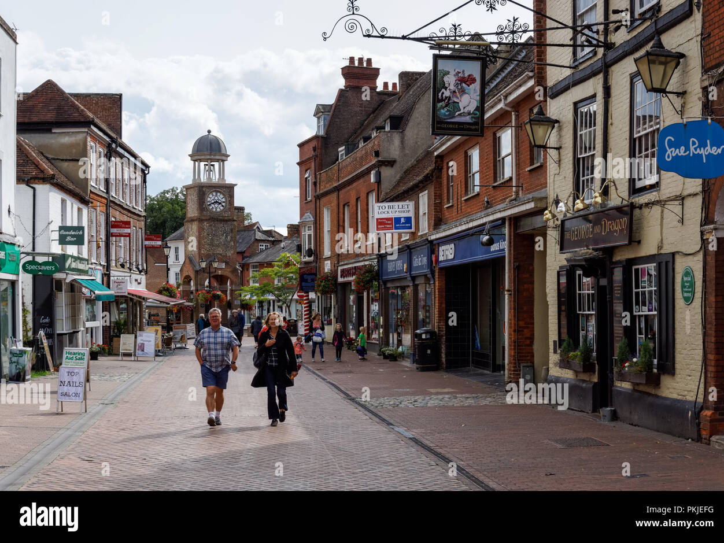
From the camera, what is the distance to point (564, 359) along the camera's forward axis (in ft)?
50.3

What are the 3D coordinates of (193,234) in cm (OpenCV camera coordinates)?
(-1571, -345, 7977)

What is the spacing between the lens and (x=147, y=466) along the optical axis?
9.49m

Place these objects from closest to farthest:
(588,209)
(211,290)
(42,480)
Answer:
(42,480) → (588,209) → (211,290)

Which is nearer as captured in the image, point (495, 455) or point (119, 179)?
point (495, 455)

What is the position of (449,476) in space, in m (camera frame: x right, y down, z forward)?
(0.93, 2.18, 9.09)

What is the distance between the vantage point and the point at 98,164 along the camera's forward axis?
3434 centimetres

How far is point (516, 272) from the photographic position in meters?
18.5

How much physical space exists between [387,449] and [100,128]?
26189mm

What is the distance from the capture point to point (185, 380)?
22.4m

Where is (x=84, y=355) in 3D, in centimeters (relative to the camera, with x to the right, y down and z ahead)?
(-491, 149, 1515)

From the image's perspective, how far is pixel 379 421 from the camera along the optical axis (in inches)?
541

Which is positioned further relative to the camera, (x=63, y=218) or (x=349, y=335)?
(x=349, y=335)

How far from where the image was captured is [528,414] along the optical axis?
14539 millimetres

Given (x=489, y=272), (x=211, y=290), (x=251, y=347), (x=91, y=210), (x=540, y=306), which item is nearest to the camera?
(x=540, y=306)

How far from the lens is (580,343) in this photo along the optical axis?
1506 centimetres

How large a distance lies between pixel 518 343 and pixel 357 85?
101ft

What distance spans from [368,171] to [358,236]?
2814 mm

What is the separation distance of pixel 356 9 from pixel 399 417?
257 inches

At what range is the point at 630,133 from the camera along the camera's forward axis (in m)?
13.2

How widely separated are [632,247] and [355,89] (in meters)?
35.1

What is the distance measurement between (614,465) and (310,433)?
177 inches
